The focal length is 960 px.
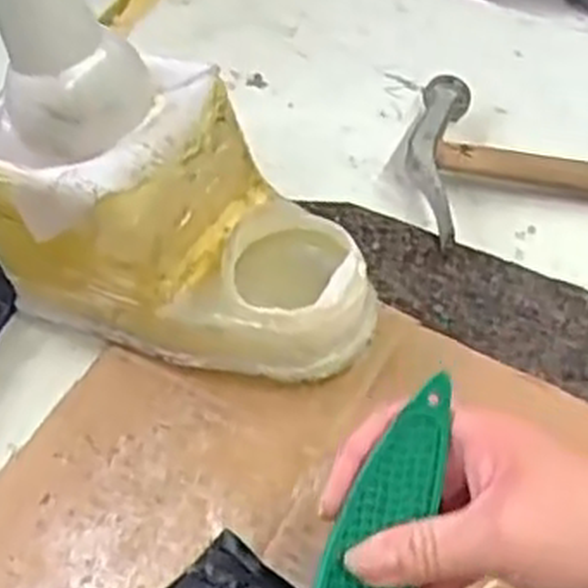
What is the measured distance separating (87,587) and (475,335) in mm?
238

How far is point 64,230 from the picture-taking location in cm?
47.7

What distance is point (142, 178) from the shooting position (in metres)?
0.449

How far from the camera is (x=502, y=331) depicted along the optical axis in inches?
21.10

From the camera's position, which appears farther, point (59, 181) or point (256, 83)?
point (256, 83)

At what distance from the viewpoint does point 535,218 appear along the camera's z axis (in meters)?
0.615

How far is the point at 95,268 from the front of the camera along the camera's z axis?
49.0 cm

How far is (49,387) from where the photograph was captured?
540mm

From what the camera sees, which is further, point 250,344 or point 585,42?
point 585,42

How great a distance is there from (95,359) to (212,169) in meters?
0.131

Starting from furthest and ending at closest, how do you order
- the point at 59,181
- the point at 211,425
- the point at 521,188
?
the point at 521,188, the point at 211,425, the point at 59,181

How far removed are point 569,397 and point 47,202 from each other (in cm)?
28.1

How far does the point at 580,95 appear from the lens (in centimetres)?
67.3

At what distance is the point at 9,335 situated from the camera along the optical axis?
56.6cm

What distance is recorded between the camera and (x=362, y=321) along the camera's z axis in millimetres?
490

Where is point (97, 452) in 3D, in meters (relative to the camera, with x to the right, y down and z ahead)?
(-0.098, 0.079, 0.491)

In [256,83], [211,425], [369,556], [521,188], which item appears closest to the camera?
[369,556]

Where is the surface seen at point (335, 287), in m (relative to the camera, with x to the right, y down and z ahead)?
(0.020, -0.003, 0.473)

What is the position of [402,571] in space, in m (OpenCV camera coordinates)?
(0.039, 0.099, 0.349)

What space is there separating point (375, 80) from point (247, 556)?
0.372m

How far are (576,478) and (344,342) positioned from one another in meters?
0.171

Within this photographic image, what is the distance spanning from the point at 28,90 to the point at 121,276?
99 millimetres
